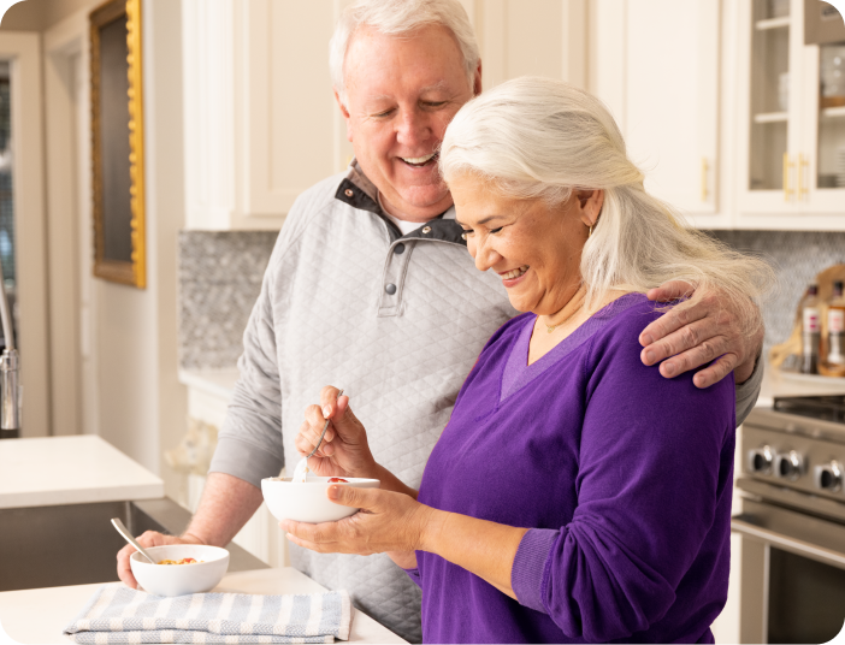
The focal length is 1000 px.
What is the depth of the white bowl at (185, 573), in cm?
127.6
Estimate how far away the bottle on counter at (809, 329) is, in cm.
300.4
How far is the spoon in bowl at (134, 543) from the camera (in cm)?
132.5
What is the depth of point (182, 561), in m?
1.35
